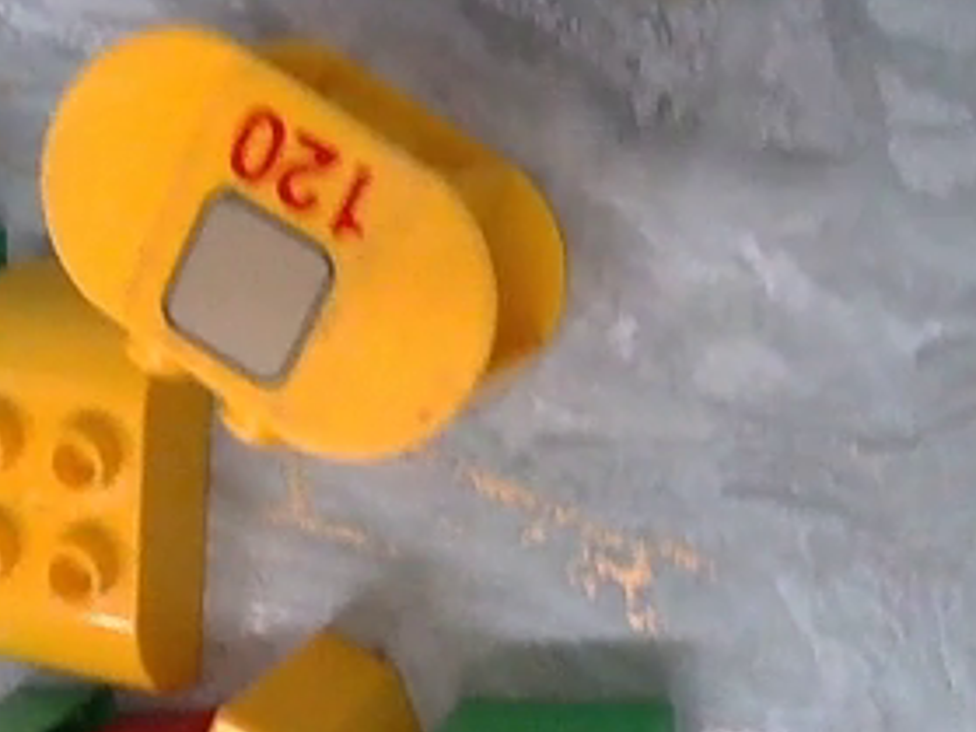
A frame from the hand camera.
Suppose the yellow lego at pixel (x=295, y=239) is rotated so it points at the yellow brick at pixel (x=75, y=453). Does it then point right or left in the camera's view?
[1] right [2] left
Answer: [2] left
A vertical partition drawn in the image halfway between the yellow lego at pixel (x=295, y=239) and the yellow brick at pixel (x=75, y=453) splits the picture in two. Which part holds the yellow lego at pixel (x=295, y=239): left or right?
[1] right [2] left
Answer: [1] right
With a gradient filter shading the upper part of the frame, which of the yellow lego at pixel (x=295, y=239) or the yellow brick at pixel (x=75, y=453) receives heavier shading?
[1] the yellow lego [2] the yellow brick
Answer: [1] the yellow lego
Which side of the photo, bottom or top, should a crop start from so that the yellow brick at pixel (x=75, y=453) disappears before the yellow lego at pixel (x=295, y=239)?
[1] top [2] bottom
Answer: [2] bottom
